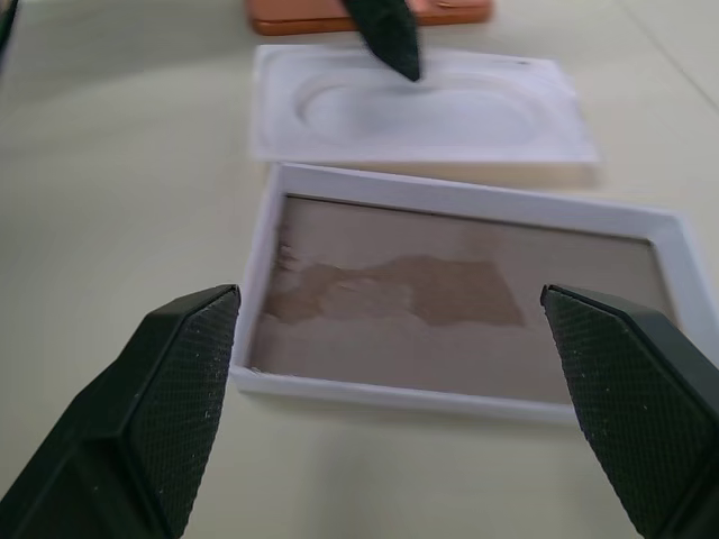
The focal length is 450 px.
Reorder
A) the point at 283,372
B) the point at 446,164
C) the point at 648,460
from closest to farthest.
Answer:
the point at 648,460 < the point at 283,372 < the point at 446,164

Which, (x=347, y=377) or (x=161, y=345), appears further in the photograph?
(x=347, y=377)

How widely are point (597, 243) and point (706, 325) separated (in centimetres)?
5.5

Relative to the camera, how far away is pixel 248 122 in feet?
0.760

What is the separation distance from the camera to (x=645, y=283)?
196mm

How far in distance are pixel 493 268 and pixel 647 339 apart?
0.424 ft

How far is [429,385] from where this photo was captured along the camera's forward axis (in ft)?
0.537

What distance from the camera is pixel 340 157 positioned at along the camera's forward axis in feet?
0.727

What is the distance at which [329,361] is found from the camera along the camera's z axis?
0.167m

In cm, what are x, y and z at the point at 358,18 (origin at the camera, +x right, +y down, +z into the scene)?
(0.2, -11.7, 20.5)

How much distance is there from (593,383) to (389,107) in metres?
0.200

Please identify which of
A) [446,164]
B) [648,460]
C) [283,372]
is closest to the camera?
[648,460]

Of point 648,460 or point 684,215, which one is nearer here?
point 648,460

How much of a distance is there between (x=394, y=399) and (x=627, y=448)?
0.308 feet

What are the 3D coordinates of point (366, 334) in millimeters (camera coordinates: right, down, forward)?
(5, 26, 174)

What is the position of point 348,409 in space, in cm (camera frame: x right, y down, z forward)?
(-0.2, 4.9, 15.6)

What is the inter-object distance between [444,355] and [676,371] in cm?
11.2

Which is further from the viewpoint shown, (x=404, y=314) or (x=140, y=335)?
(x=404, y=314)

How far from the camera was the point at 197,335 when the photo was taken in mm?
76

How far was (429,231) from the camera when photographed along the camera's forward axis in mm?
203

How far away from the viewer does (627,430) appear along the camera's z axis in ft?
0.231

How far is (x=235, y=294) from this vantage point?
0.100m

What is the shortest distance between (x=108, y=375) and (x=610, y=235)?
218mm
